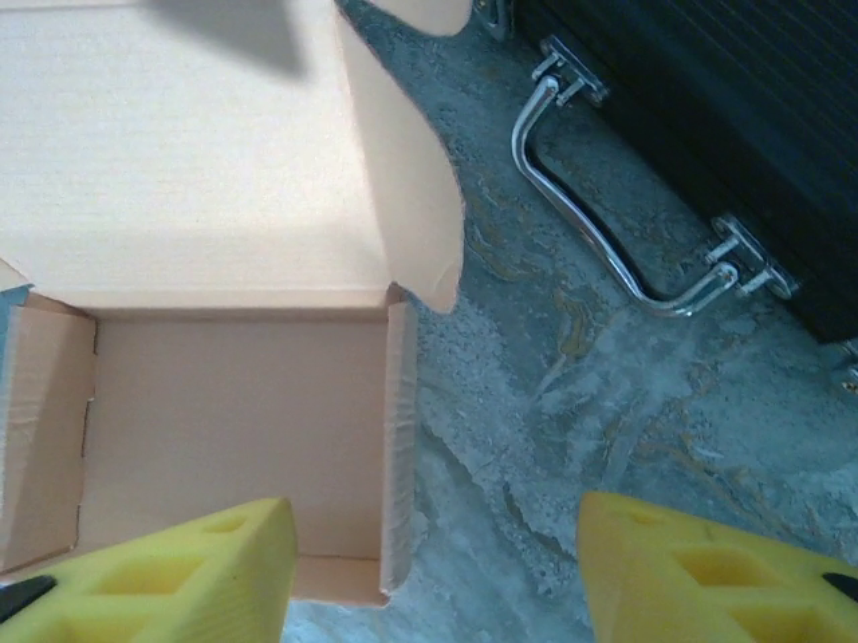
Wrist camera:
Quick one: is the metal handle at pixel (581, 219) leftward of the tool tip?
no
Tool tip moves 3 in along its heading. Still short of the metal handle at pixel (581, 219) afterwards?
yes
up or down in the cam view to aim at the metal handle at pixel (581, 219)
up
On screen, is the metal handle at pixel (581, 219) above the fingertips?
yes
